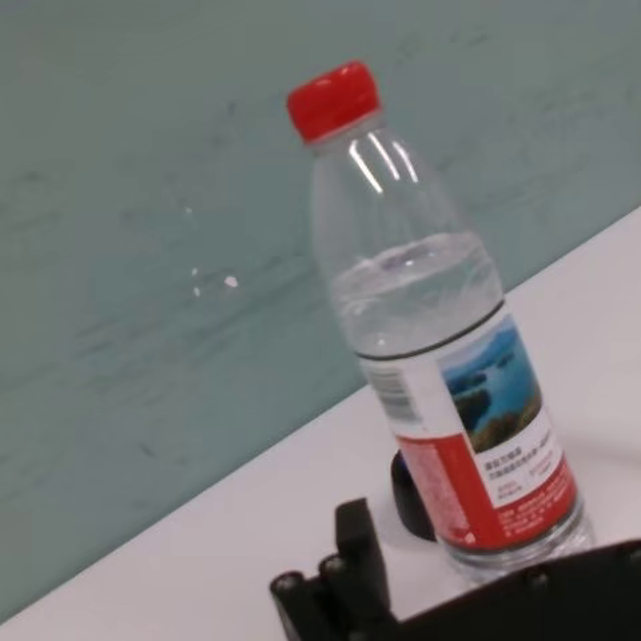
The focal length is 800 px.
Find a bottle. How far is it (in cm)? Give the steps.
Location: (415, 293)
Opposite edges: (353, 348), (502, 292)
Span in pixels = √((502 − 353)² + (348 − 292)²) = 159 px
True span ≈ 6.0 cm
Distance = focal length × true span ÷ span in pixels = 800 × 6.0 ÷ 159 = 30.2 cm
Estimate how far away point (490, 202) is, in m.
0.692
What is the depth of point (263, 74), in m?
0.577
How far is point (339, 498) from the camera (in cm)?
48.5
